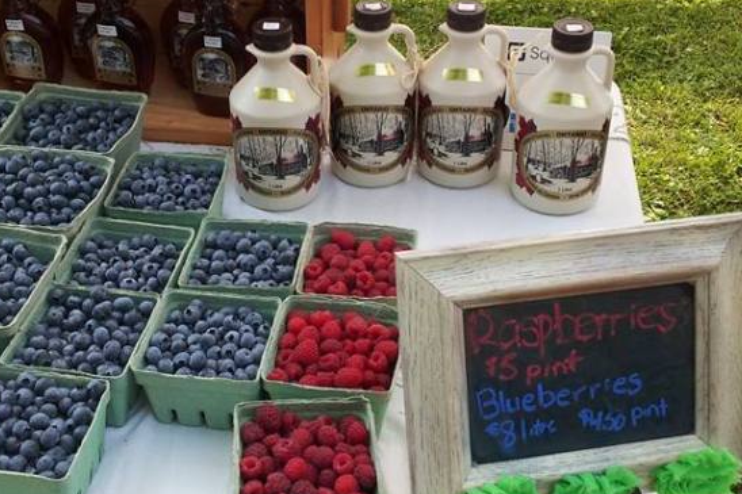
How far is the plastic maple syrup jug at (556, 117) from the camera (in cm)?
136.7
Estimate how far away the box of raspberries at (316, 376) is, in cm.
115.0
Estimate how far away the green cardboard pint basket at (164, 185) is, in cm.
143.8
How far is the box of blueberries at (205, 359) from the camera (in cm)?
116.6
